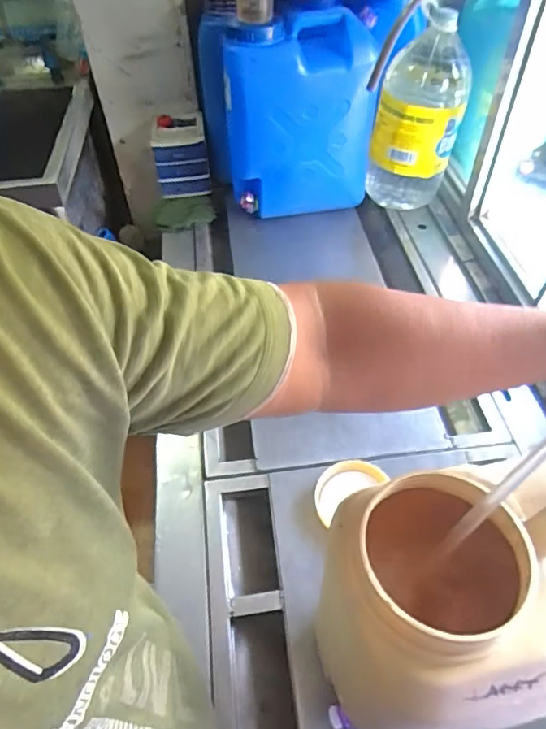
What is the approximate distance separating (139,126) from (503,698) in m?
1.349

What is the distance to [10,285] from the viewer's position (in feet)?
0.630

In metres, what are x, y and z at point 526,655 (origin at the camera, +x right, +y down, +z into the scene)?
(0.163, 0.187, 0.330)

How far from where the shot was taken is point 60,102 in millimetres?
1325

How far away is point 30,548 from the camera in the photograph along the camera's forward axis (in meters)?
0.210

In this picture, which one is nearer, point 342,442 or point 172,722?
point 172,722

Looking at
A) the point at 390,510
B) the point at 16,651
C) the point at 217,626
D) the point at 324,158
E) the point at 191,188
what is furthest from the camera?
the point at 191,188

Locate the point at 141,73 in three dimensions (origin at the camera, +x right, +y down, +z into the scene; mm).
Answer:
(-318, -705, 1225)

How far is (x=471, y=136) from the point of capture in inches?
47.49

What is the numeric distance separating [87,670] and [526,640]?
0.268 meters

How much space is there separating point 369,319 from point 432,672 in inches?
8.98

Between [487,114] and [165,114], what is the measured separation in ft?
2.532

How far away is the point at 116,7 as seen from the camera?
1.118 meters

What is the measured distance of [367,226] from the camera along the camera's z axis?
131.6cm

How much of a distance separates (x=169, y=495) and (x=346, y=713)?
39.6 cm

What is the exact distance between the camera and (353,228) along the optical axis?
1338 millimetres

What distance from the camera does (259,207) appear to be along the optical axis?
49.46 inches

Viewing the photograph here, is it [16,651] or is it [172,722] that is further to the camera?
[172,722]

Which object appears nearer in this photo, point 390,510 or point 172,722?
point 172,722

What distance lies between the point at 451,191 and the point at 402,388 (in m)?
1.047

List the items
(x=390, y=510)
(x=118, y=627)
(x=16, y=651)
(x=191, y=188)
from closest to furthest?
1. (x=16, y=651)
2. (x=118, y=627)
3. (x=390, y=510)
4. (x=191, y=188)

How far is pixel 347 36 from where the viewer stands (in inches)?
39.41

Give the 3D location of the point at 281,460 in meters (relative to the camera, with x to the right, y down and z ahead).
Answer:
(0.014, 0.159, 0.843)
